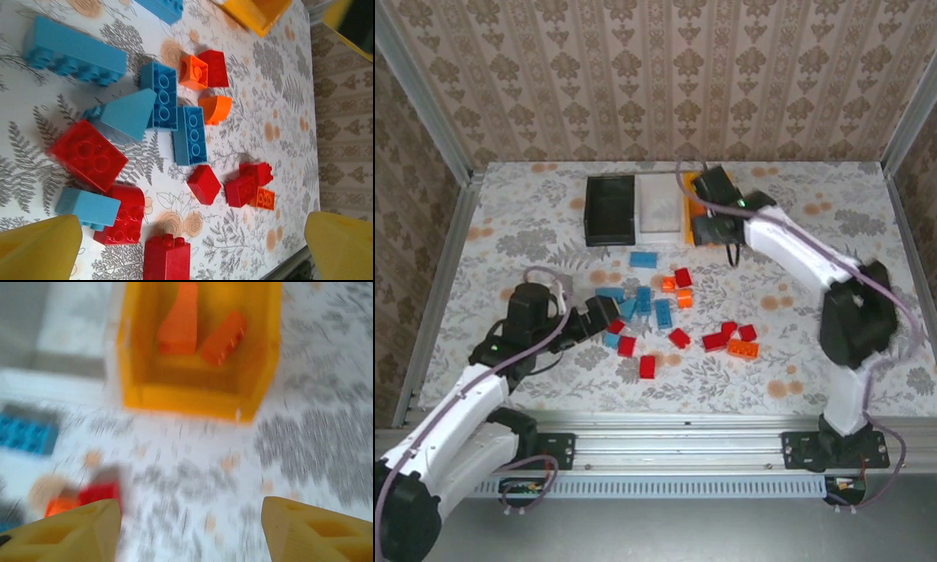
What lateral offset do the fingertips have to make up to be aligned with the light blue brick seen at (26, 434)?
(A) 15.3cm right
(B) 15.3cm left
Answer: (B)
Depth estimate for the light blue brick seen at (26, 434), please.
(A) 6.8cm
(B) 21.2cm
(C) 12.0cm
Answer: (B)
